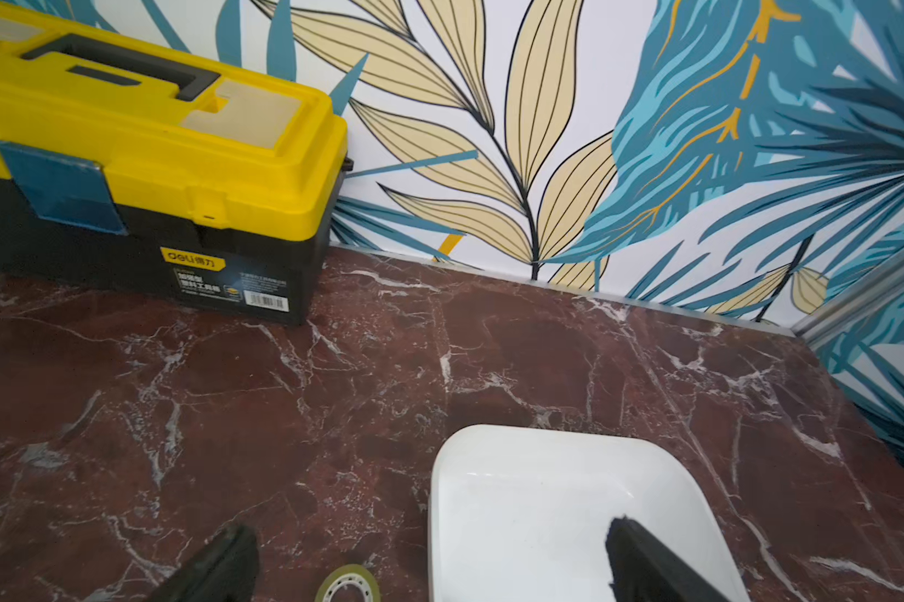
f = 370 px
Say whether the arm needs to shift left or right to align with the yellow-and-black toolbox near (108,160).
left
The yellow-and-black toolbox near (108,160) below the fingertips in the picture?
nope
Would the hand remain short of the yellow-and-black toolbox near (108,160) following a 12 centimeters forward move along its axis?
yep
